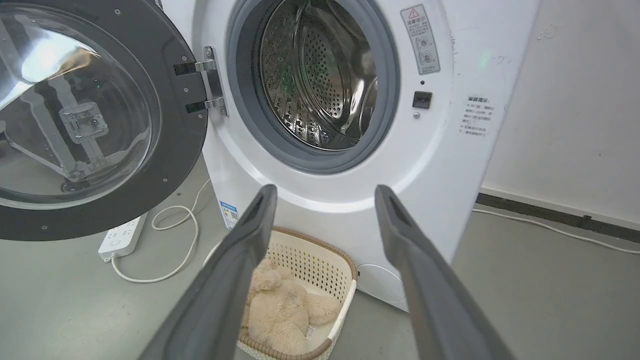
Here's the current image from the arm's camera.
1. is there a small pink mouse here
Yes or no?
No
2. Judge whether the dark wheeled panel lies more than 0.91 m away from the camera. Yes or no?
No dark wheeled panel visible
